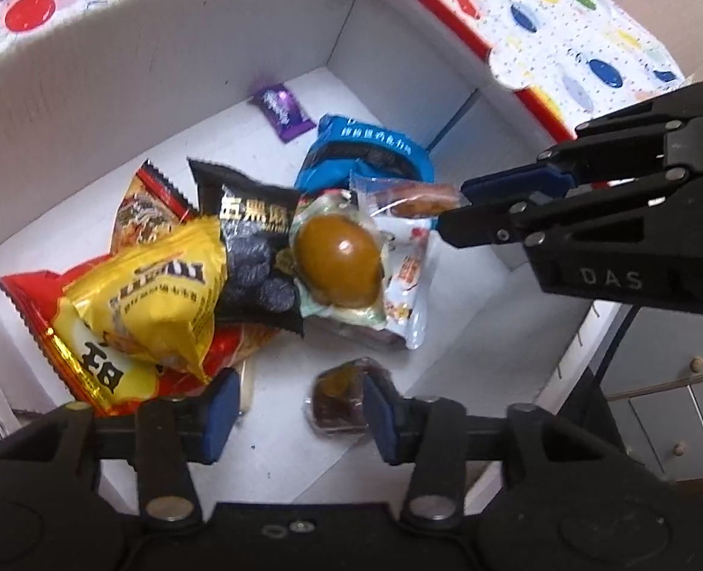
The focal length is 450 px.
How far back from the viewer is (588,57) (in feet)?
1.540

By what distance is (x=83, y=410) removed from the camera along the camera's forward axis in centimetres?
8.5

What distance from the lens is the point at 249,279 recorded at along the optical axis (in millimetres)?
165

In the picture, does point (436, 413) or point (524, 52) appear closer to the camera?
point (436, 413)

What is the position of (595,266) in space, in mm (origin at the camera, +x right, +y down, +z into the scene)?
(70, -5, 113)

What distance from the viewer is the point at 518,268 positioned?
28.8cm

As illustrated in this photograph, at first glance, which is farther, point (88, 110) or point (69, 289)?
point (88, 110)

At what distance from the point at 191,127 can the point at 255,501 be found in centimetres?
21.2

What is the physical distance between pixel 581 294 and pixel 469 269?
0.163 metres

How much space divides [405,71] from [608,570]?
0.273m

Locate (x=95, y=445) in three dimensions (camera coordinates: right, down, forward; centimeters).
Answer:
(-5.4, 3.5, 8.0)

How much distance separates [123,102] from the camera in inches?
7.15

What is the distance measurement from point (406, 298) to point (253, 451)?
105mm

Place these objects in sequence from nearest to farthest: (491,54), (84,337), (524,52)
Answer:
(84,337), (491,54), (524,52)

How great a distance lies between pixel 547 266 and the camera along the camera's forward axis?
13.1 cm

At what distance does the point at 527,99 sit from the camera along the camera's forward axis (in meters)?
0.211

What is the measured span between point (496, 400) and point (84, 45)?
0.716 ft

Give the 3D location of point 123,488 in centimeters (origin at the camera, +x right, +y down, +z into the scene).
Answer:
(-10.3, 9.6, 17.2)

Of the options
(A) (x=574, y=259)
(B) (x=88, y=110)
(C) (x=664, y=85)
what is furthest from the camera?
(C) (x=664, y=85)

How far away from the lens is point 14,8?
22.0 cm

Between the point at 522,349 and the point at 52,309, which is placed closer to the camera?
the point at 52,309

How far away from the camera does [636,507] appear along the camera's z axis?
55mm

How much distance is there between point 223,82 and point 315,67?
0.283ft
